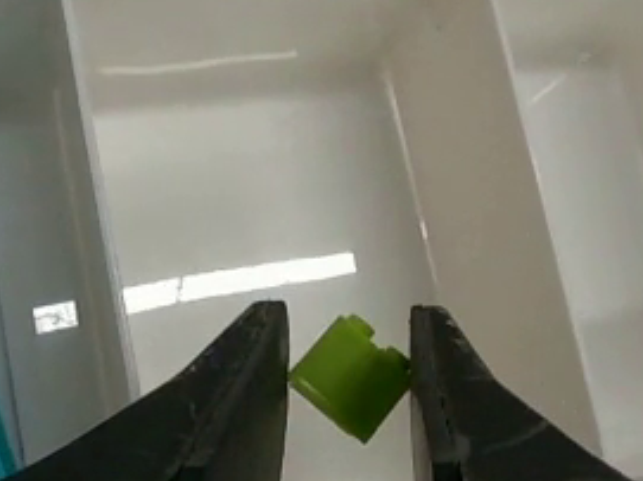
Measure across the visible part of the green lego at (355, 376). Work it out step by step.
Physical size ≈ 1.5 cm
Edge pixels: (317, 344), (392, 408)
Apparent size = √((392 - 317)² + (408 - 344)²) = 99 px
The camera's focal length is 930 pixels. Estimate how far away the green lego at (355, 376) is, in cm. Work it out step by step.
Depth = focal length · physical size / apparent size = 930 · 1.5 / 99 = 14.1 cm
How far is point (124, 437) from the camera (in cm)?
9.0
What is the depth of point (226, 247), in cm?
23.1
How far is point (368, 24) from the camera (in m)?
0.228
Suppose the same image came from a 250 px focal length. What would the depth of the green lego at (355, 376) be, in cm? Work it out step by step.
Depth = focal length · physical size / apparent size = 250 · 1.5 / 99 = 3.8 cm
